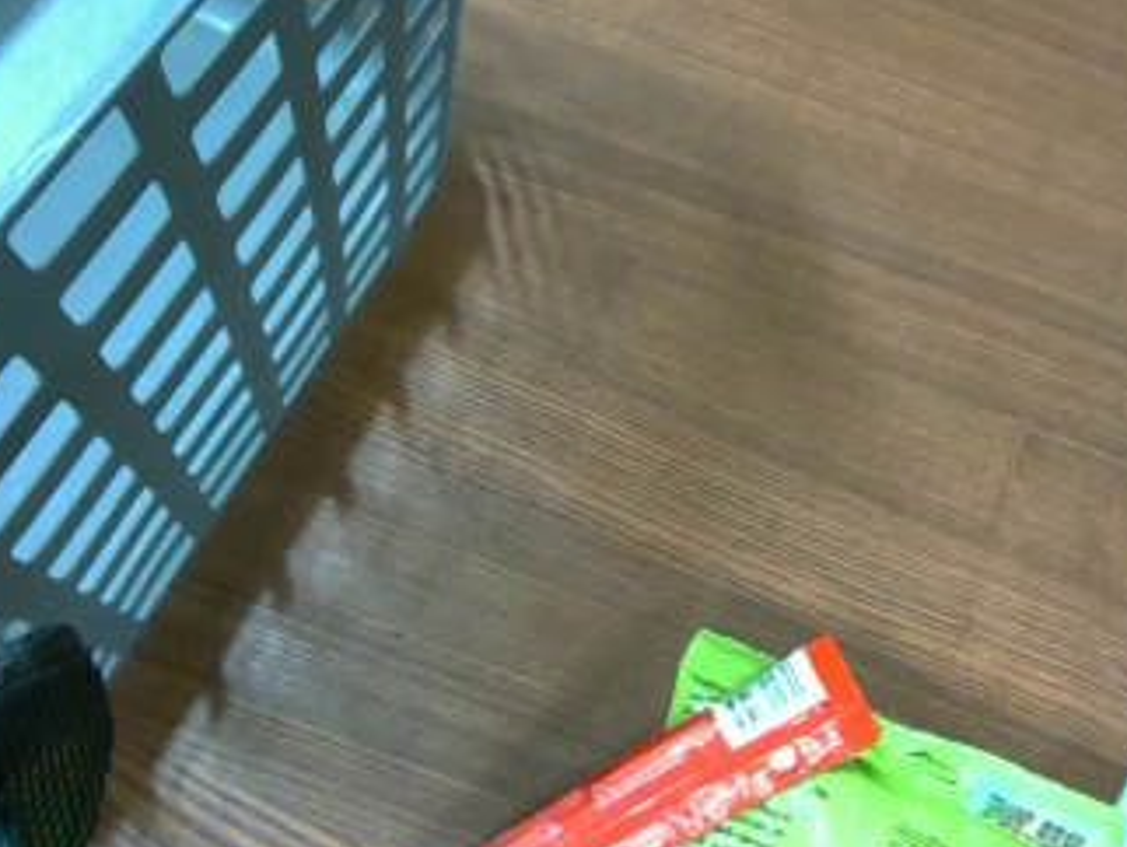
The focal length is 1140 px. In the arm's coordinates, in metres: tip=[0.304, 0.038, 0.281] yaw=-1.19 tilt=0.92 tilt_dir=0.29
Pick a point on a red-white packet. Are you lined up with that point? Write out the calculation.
Red-white packet: pixel (789, 726)
Where the gripper would land if lowered straight down: (555, 802)
Gap right in the picture ≈ 0.067 m
Gap up in the picture ≈ 0.022 m
Picture right, in the arm's axes = (cos(yaw), sin(yaw)) = (cos(-1.19), sin(-1.19)) = (0.372, -0.928)
Picture up, in the arm's axes = (-sin(yaw), cos(yaw)) = (0.928, 0.372)
Move = gap right × picture right + gap up × picture up = 0.067 × (0.372, -0.928) + 0.022 × (0.928, 0.372) = (0.045, -0.054) m
New position = tip + move = (0.304, 0.038) + (0.045, -0.054) = (0.349, -0.016) m
Distance to move = √(0.045² + (-0.054)²) = 0.070 m
Lined up (within 0.02 m)? 0.070 ≥ 0.02, so no
